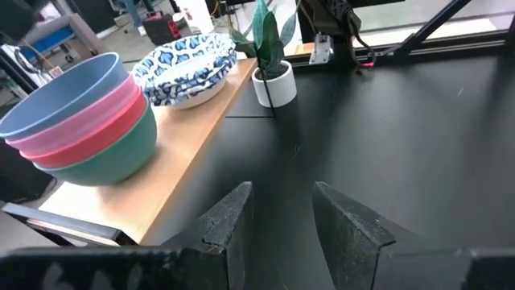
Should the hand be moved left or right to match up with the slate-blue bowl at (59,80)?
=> Left
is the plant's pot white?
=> yes, it's white
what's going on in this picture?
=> a gripper's dark jaws are over a black tabletop, with a stack of colorful bowls and a blue-and-white patterned item on a wooden shelf and a potted plant nearby.
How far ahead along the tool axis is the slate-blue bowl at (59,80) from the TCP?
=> 0.261 metres
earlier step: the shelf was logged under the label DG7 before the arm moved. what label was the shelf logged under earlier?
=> it was DG7
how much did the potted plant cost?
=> i can't tell its price from the photo.
